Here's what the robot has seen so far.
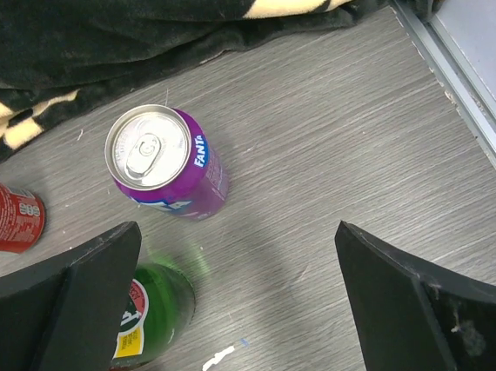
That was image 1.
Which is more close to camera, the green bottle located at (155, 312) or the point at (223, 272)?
the green bottle located at (155, 312)
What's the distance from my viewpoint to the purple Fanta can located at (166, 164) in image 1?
20.1 cm
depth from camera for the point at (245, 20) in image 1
31.6 cm
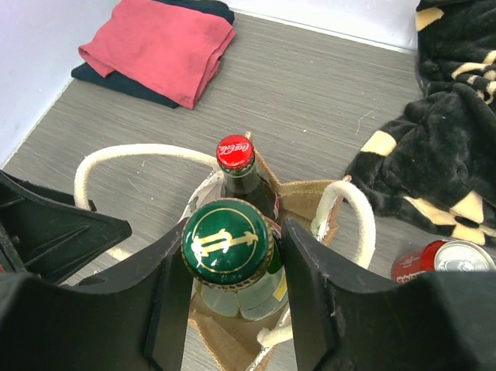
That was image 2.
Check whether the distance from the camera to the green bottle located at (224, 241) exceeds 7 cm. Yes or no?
yes
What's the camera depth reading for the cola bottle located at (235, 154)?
21.4 cm
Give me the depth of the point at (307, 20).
57.2 cm
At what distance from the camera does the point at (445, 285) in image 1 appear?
8.0 cm
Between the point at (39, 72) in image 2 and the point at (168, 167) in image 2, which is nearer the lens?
the point at (168, 167) in image 2
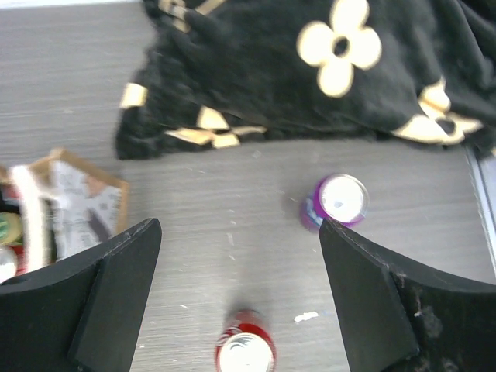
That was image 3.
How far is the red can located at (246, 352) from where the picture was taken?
30.7 cm
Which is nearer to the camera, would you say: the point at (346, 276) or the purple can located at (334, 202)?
the point at (346, 276)
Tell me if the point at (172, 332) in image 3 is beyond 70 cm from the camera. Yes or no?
no
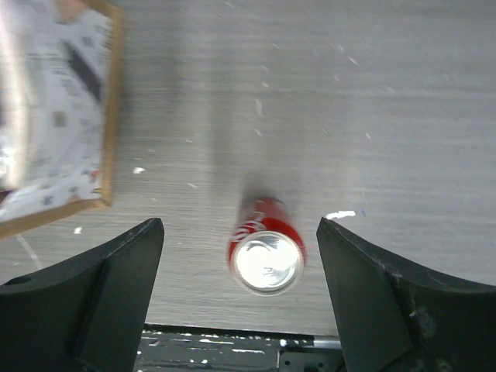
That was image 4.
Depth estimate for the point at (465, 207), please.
33.7 cm
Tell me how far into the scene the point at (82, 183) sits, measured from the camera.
30.1 cm
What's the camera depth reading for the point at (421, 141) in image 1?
30.2 cm
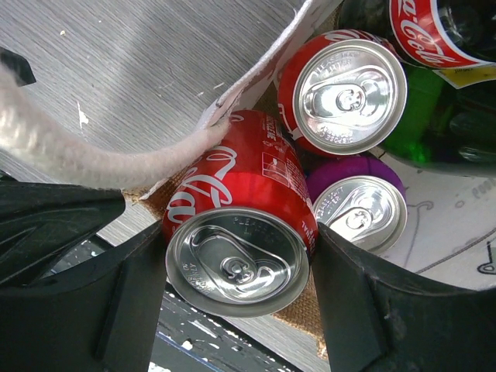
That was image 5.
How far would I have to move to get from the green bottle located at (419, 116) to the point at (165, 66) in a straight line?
19.5 cm
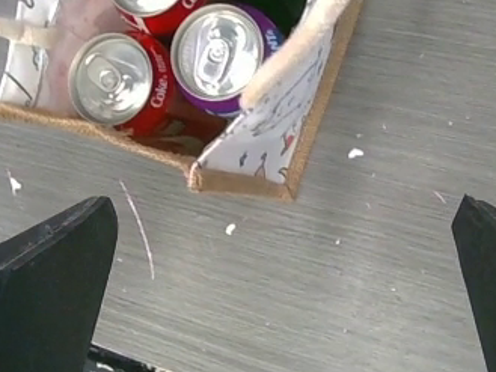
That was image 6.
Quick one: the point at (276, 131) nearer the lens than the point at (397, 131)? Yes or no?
yes
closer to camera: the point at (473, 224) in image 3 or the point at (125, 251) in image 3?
the point at (125, 251) in image 3
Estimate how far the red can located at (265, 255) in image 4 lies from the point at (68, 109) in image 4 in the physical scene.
19.9 cm
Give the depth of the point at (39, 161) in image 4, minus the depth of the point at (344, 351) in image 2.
16.1 cm
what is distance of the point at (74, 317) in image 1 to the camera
9.3 cm
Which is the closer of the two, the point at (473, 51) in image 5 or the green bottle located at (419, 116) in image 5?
the point at (473, 51) in image 5
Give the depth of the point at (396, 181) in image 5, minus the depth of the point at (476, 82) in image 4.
-14.8 cm
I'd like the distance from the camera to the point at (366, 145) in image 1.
30.6 cm
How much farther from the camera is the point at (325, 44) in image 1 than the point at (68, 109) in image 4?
8.2 cm
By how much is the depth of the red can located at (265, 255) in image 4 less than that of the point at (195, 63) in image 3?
16.4 cm
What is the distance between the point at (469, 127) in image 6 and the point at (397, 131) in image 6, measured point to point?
4.8 cm
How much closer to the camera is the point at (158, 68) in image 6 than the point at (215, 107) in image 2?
19.5 cm
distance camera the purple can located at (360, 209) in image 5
16.7 cm
